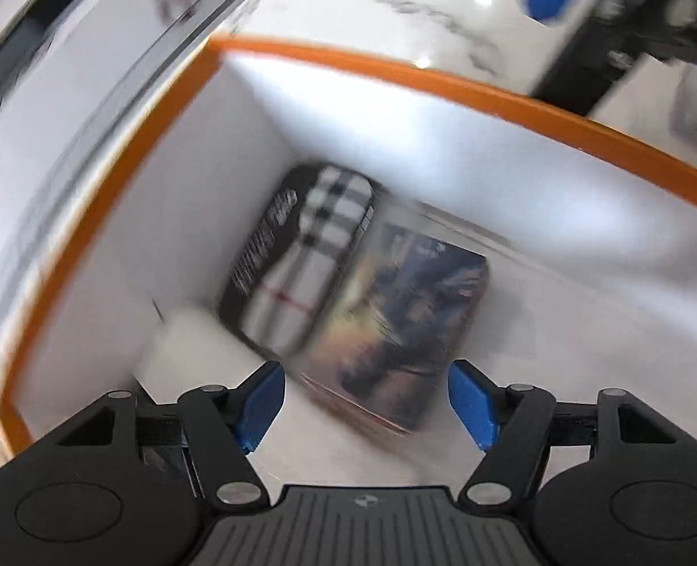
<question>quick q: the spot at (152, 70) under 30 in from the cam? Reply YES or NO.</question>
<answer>NO</answer>
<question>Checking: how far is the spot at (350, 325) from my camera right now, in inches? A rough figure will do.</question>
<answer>approximately 7 in</answer>
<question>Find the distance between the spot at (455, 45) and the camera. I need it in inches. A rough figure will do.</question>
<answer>approximately 10 in</answer>
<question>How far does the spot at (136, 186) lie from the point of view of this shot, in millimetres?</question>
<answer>approximately 166 mm</answer>
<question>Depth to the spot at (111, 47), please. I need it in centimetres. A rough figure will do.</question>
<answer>approximately 115 cm</answer>
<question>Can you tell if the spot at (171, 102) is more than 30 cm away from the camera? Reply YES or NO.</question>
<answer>NO</answer>
